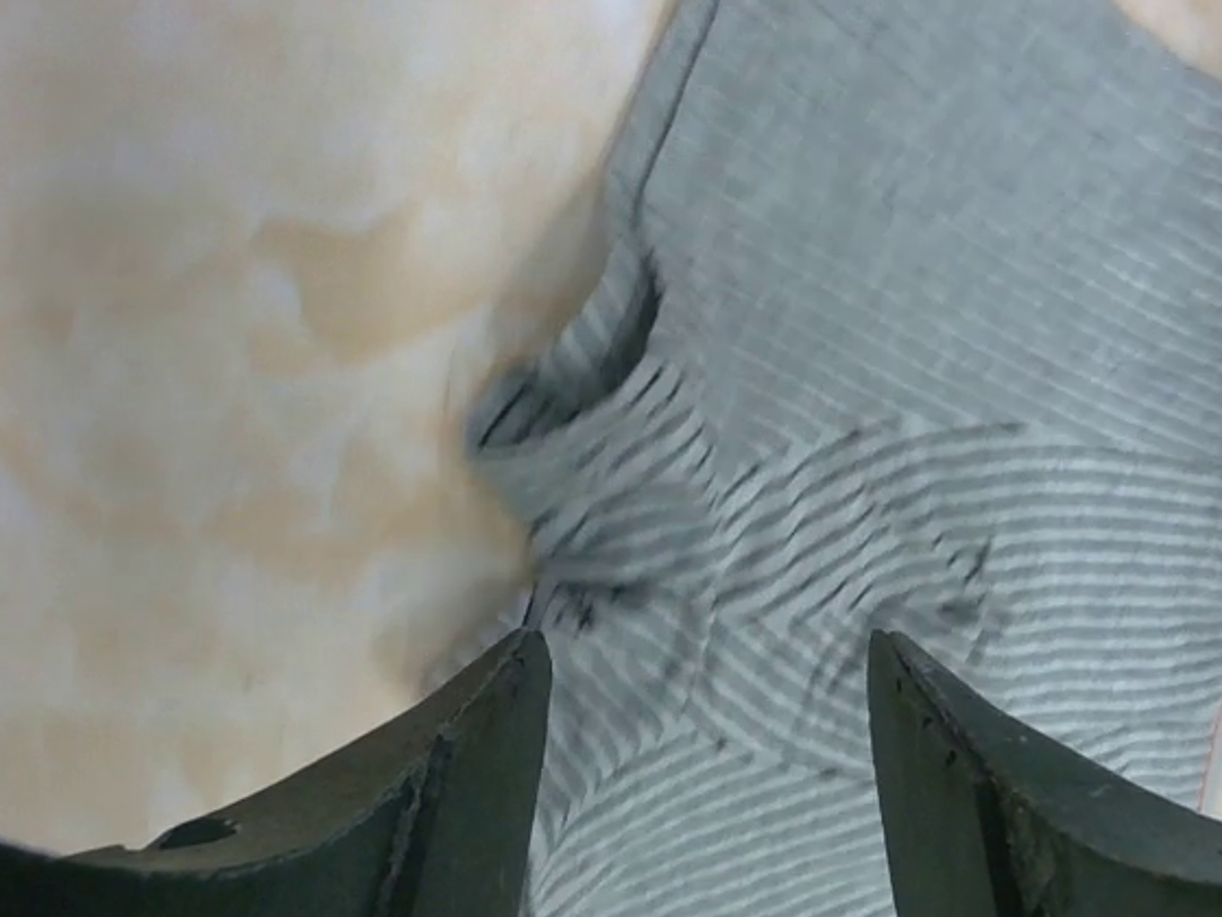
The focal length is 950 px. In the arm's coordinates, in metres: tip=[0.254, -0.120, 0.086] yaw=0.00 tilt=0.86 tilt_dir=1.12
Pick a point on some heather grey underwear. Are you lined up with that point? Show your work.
Heather grey underwear: pixel (897, 409)
Going straight down, the gripper lands at: (563, 576)
Offset right in the image ≈ 0.090 m
Offset up in the image ≈ 0.037 m
Image right, in the arm's axes = (cos(yaw), sin(yaw)) = (cos(0.00), sin(0.00)) = (1.000, 0.000)
Image up, in the arm's axes = (-sin(yaw), cos(yaw)) = (0.000, 1.000)
Move = offset right × image right + offset up × image up = 0.090 × (1.000, 0.000) + 0.037 × (0.000, 1.000) = (0.090, 0.037) m
Goal = tip + move = (0.254, -0.120) + (0.090, 0.037) = (0.344, -0.083) m
Distance to move = √(0.090² + 0.037²) = 0.097 m
Lined up (within 0.02 m)? 0.097 ≥ 0.02, so no
